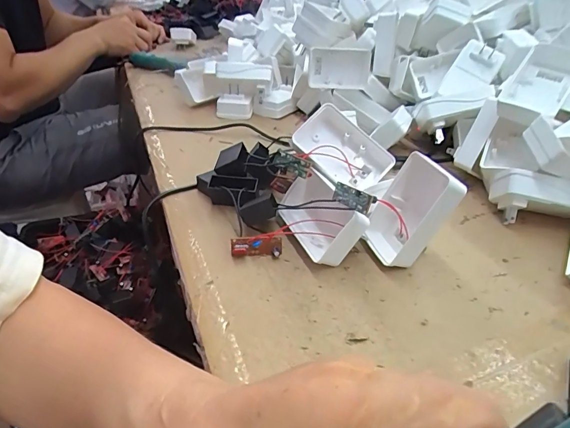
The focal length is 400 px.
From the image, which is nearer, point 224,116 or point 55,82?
point 224,116

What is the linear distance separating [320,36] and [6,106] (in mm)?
604

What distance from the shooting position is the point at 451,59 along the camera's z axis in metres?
0.554

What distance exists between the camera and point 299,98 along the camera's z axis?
0.662 meters

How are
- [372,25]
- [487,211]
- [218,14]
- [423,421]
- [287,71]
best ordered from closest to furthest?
[423,421] → [487,211] → [372,25] → [287,71] → [218,14]

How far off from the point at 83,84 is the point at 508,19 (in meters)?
1.079

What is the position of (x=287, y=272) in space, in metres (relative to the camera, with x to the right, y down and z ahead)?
(0.002, 0.050, 0.336)

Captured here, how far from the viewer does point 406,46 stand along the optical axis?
63.2 centimetres

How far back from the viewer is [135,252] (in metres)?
0.709

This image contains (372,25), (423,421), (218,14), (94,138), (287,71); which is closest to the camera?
(423,421)

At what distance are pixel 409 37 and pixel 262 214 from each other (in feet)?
1.404

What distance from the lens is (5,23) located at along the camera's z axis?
75.9cm

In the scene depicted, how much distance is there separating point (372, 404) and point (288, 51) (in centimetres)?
67.7

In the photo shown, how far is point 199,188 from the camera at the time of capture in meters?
0.436

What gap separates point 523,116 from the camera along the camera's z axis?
0.401 m

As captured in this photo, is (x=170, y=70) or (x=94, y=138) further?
(x=94, y=138)

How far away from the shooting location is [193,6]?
1270mm

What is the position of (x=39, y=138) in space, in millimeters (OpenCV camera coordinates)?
(-560, -171, 901)

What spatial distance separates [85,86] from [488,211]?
1.137 meters

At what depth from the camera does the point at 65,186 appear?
3.141 feet

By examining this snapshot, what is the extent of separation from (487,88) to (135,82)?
0.639 m

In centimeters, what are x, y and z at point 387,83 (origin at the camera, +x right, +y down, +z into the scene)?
(16.2, -20.6, 62.4)

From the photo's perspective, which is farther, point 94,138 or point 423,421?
point 94,138
